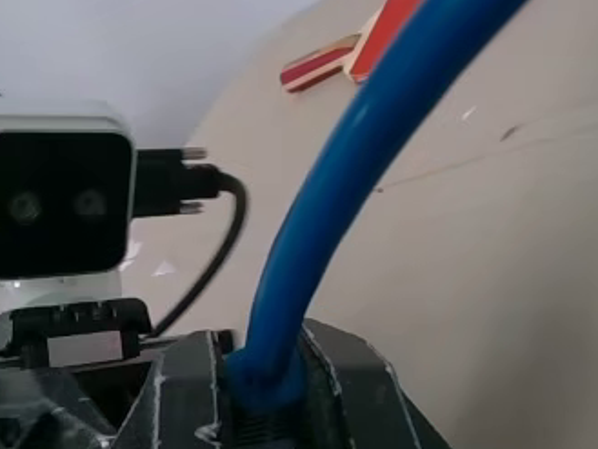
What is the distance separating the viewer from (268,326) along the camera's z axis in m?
0.08

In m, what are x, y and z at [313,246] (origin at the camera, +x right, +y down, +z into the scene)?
(0.001, 0.002, 0.070)

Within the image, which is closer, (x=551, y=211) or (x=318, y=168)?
(x=318, y=168)

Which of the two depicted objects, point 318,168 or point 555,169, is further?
point 555,169

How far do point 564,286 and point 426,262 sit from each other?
7.2 centimetres

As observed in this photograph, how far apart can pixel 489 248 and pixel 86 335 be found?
0.18m

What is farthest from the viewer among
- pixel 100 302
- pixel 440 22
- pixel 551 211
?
pixel 551 211

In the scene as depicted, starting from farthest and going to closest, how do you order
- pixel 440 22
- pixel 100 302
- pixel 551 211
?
1. pixel 551 211
2. pixel 100 302
3. pixel 440 22

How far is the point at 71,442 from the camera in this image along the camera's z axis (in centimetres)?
15.2

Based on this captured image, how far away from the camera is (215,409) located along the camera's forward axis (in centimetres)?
7.2

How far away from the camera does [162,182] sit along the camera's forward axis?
207 millimetres

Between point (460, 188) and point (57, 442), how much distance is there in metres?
0.25

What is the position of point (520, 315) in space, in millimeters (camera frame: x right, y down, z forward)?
(79, 33, 273)

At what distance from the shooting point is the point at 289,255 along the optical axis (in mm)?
71

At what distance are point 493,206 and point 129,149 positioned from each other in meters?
0.19

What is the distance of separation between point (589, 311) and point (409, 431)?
0.20 metres

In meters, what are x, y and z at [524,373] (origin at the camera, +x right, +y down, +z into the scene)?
(0.075, 0.051, 0.252)

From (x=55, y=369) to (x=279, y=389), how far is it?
0.11m

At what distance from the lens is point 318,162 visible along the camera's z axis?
0.224ft

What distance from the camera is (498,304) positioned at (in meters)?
0.28

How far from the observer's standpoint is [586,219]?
0.947 ft

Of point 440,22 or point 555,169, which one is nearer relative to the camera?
point 440,22

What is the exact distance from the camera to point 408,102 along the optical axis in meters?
0.06
